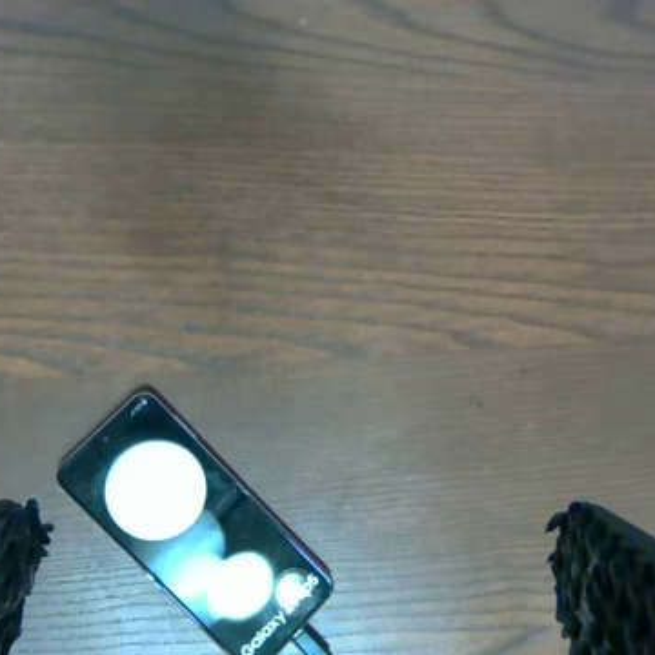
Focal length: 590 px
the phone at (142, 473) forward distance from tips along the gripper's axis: 19.3 centimeters
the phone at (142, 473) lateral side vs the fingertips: left
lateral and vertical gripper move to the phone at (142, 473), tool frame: 8.8 centimeters to the left / 14.9 centimeters down
